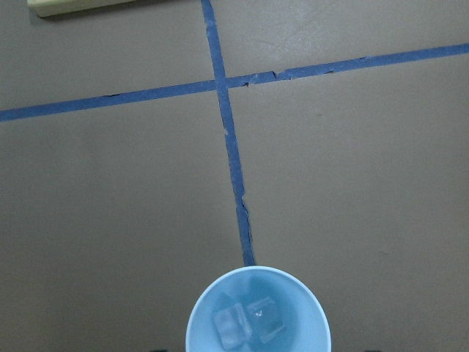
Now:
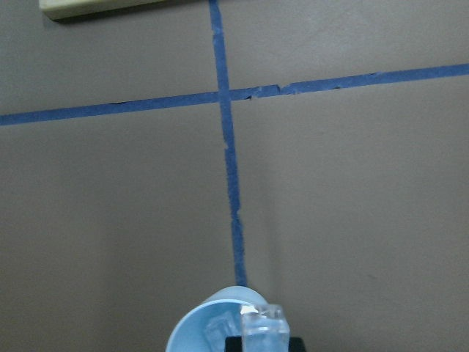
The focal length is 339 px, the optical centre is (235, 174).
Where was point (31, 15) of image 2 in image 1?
[18, 13]
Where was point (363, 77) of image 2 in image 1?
[353, 61]
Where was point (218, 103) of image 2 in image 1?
[215, 91]
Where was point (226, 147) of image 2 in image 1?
[226, 133]
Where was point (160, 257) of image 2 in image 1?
[163, 250]
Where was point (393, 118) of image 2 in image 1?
[386, 98]
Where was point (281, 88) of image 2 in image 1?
[277, 74]
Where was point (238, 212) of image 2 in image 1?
[243, 197]
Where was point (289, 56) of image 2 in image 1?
[281, 45]
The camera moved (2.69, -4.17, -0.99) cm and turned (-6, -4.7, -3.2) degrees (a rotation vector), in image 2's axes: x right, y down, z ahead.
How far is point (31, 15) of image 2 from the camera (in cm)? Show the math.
Same point in image 1: (18, 13)
Lens distortion: small
Without the rotation = (18, 13) rotated by (6, 4.7, 3.2) degrees = (54, -35)
Parallax in y = -35 − 15 = -50 px
Pixels from centre = -35 − 174 = -209 px
Depth = (focal length × move down − pixels from centre × move ahead) ÷ parallax = (339 × (-4.17) − (-209) × (-0.99)) ÷ (-50) = (-1413.63 − 206.91) ÷ (-50) = -1620.54 ÷ (-50) = 32.4 cm
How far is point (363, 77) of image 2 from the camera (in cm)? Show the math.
Same point in image 1: (353, 61)
Lens distortion: small
Without the rotation = (353, 61) rotated by (6, 4.7, 3.2) degrees = (399, 23)
Parallax in y = 23 − 77 = -54 px
Pixels from centre = 23 − 174 = -151 px
Depth = (focal length × move down − pixels from centre × move ahead) ÷ parallax = (339 × (-4.17) − (-151) × (-0.99)) ÷ (-54) = (-1413.63 − 149.49) ÷ (-54) = -1563.12 ÷ (-54) = 28.9 cm
